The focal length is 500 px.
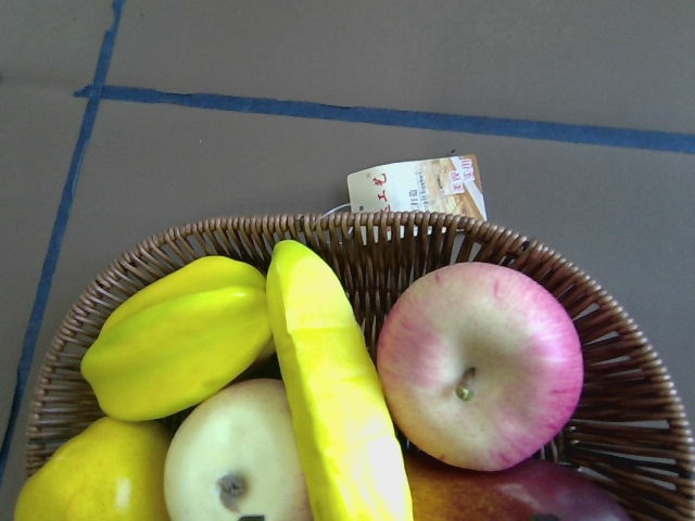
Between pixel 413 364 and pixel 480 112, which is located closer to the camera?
pixel 413 364

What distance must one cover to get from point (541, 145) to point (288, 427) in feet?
0.636

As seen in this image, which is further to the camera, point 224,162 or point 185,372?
point 224,162

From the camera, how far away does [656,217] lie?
25.3 cm

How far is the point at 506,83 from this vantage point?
11.01 inches

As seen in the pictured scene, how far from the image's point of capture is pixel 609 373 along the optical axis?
8.65 inches

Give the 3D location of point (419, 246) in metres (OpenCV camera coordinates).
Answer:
(0.035, -0.006, 0.245)

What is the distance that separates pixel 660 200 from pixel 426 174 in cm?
11.9

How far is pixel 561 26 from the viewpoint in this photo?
27.8 cm

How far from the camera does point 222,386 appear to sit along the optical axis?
224mm

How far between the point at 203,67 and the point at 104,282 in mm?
152

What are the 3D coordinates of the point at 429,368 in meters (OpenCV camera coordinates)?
(0.030, 0.041, 0.188)

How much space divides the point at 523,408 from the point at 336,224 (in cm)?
11.7

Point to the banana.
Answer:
(337, 403)

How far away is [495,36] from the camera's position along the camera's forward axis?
0.935 ft

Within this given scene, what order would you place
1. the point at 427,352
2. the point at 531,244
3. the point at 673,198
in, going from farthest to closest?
the point at 673,198 > the point at 531,244 > the point at 427,352

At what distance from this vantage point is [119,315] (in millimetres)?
247

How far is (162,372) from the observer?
224 millimetres
